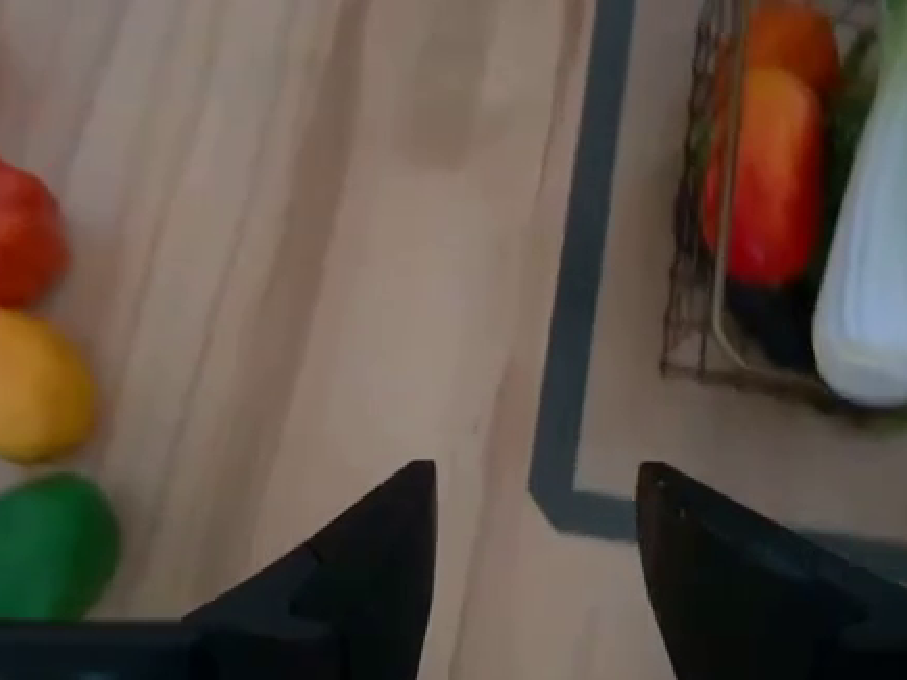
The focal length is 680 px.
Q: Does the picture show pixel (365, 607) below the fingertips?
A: Yes.
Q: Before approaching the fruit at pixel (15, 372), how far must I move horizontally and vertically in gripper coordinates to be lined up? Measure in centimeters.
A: Go 21.9 cm left and 4.1 cm down.
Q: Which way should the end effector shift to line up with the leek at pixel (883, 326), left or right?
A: Confirmed: right.
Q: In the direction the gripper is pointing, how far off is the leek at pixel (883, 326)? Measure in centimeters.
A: 14.3 cm ahead.
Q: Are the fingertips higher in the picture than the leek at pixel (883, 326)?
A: No.
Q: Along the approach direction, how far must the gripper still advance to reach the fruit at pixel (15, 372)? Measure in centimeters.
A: Still 18.2 cm.
